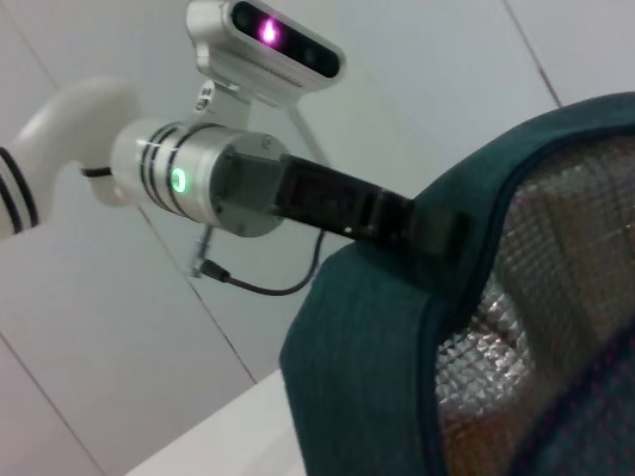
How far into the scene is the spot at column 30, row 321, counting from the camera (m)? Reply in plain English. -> The depth of the spot at column 30, row 321 is 1.46 m.
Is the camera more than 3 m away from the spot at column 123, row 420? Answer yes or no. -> no
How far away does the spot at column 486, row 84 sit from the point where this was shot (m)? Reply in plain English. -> The camera depth at the spot at column 486, row 84 is 0.78 m.
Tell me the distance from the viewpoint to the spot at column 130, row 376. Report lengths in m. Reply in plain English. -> As far as I can tell, the spot at column 130, row 376 is 1.50 m from the camera.
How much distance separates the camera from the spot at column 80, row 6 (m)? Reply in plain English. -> The camera is separated from the spot at column 80, row 6 by 1.39 m.
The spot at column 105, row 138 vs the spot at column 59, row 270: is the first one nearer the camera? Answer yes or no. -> yes
